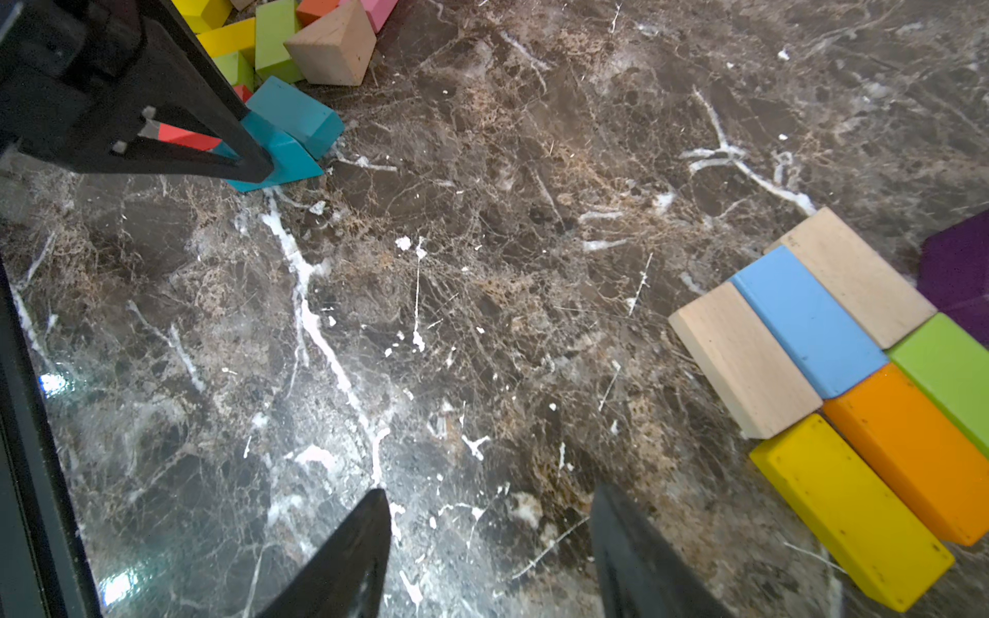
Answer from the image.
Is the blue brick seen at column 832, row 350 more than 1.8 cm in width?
yes
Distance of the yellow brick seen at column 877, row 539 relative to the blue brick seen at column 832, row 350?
6.6 cm
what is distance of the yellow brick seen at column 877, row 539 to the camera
12.9 cm
